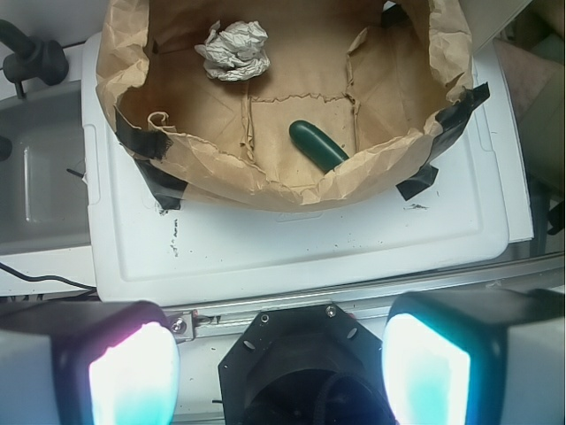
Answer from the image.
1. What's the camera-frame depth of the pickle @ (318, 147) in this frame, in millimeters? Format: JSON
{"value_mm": 271}
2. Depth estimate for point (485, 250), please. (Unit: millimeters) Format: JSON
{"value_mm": 276}
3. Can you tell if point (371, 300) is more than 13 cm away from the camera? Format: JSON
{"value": true}
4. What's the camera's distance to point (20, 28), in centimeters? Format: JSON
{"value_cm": 27.8}
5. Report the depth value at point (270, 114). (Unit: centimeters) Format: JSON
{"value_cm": 29.1}
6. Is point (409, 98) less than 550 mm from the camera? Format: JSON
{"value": true}
